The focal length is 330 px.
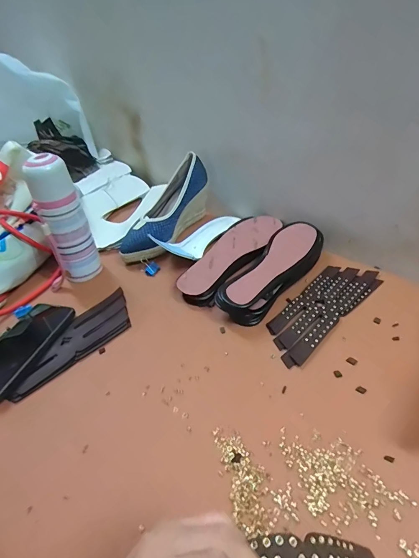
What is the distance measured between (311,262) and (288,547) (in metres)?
0.389

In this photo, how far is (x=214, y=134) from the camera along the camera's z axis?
2.730 ft

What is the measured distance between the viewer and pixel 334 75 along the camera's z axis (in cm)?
51.8

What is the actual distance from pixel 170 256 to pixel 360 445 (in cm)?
41.7

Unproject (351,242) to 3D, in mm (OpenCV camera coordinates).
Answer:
(255, -66, 601)

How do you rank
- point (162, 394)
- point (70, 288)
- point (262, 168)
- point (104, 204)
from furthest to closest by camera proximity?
point (104, 204)
point (262, 168)
point (70, 288)
point (162, 394)

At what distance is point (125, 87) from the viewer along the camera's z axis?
2.274 feet

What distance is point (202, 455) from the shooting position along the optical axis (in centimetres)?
35.2

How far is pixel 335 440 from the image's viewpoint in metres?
0.354

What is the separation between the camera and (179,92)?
759mm

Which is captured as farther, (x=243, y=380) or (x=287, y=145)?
(x=287, y=145)

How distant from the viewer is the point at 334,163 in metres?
0.576

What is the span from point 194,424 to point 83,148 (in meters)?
0.699

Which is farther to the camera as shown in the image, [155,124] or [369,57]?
[155,124]

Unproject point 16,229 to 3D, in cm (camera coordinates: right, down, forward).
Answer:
(-32.9, -8.4, 56.9)

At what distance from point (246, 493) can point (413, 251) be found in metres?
0.399

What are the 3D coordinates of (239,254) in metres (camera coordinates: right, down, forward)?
(0.050, -0.041, 0.564)

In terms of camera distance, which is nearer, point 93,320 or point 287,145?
point 93,320

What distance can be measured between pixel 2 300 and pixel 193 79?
2.002 ft

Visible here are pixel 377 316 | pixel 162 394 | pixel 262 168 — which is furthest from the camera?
pixel 262 168

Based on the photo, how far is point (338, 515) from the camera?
304mm

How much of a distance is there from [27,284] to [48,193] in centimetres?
17.6

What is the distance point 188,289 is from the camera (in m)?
0.514
